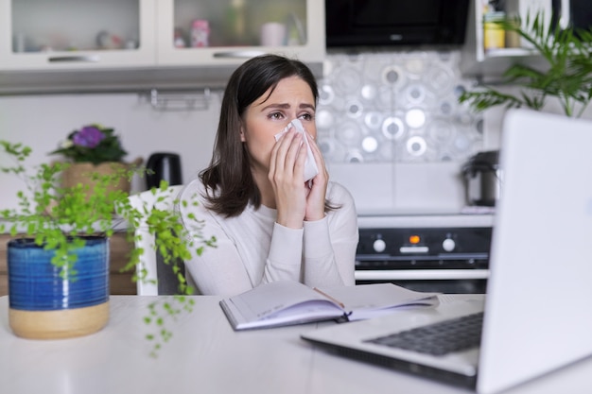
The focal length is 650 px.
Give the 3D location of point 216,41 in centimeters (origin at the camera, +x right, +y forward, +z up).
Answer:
(-32, 257, 62)

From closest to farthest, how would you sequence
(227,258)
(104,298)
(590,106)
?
1. (104,298)
2. (227,258)
3. (590,106)

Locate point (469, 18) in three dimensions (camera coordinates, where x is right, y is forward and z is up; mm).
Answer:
(688, 2576, 709)

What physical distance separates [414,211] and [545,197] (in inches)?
80.7

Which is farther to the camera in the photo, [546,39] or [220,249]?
[546,39]

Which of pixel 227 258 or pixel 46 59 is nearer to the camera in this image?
pixel 227 258

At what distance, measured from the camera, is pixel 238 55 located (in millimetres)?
2443

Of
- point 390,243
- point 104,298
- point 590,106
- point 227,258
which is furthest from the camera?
point 590,106

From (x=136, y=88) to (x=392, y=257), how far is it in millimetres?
1337

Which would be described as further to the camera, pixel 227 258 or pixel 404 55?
pixel 404 55

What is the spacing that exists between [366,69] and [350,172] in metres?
0.44

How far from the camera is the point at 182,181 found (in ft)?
8.96

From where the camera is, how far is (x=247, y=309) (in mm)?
937

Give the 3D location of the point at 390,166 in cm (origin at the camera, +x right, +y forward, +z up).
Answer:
(40, 275, 13)

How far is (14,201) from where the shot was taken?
9.20ft

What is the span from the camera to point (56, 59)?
8.16ft

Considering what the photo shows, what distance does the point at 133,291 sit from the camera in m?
2.15

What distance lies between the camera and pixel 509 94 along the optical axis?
2.73 m

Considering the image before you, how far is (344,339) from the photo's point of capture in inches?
28.4

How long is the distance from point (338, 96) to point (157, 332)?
2030 millimetres

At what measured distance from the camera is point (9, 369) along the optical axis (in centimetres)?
70

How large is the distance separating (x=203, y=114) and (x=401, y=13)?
92 centimetres

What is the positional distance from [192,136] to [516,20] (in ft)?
4.51
